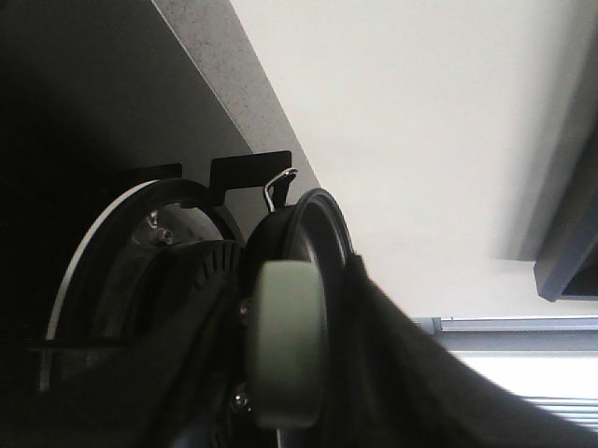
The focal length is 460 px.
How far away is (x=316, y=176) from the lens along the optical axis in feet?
1.98

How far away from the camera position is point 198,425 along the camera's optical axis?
0.09 m

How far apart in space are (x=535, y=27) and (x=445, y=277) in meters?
0.60

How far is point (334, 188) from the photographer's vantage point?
62.2 centimetres

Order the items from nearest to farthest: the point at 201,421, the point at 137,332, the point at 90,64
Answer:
the point at 201,421, the point at 137,332, the point at 90,64

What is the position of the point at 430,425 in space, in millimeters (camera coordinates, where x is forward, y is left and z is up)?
(68, -19, -33)

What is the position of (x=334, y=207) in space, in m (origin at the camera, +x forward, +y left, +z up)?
(0.275, -0.021, -0.003)

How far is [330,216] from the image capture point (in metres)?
0.27

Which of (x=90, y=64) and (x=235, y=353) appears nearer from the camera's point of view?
(x=235, y=353)

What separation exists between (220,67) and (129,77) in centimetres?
11.3

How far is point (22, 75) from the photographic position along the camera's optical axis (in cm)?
18.4

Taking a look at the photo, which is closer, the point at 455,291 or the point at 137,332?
the point at 137,332

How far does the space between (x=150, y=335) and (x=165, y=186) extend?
163mm

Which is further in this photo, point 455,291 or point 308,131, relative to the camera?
point 455,291

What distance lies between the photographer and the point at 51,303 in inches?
7.18

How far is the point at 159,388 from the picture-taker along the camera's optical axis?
0.07m

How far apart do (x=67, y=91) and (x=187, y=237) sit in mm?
94

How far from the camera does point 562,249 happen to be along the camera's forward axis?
0.62 metres

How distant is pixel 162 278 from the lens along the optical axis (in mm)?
213

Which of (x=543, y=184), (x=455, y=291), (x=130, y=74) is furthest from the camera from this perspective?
(x=455, y=291)

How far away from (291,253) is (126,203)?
0.265ft

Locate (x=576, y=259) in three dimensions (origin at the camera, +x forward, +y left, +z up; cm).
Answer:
(63.0, -37.8, -7.6)

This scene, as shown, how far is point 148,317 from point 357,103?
32.5cm
